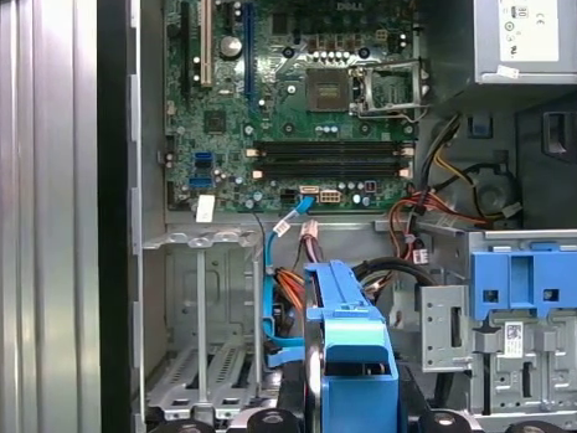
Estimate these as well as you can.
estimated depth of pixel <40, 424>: 52cm
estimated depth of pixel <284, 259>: 49cm
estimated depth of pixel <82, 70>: 50cm
